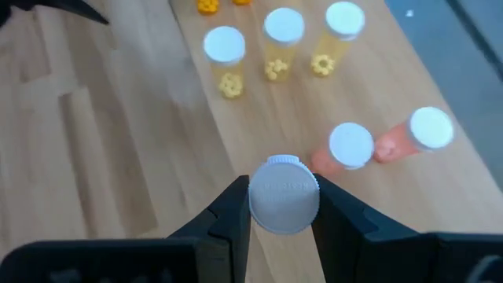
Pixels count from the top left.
To grasp the white cap at x=284, y=189, what opening width is needed? Answer in a sentence. -> From the image, the width of the white cap at x=284, y=189 is estimated at 2.4 cm.
Give me the range from the camera to the yellow bottle at x=344, y=16. Answer in a sentence. -> The z-distance from the camera to the yellow bottle at x=344, y=16 is 17.1 cm.
Depth of the pink bottle at x=423, y=134 from the viewer? Answer in a sentence. -> The distance between the lens and the pink bottle at x=423, y=134 is 15.0 cm.
